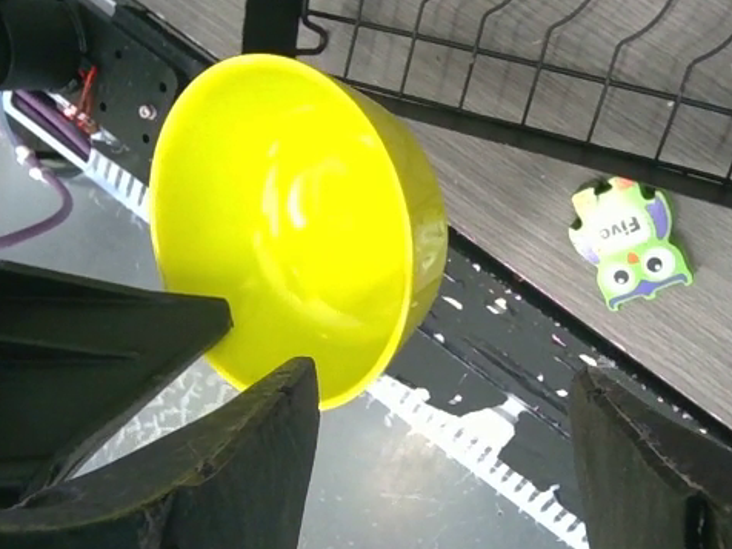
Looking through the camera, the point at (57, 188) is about 53.5 cm away.
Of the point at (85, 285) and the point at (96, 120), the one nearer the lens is the point at (85, 285).
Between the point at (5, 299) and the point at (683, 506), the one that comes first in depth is the point at (683, 506).
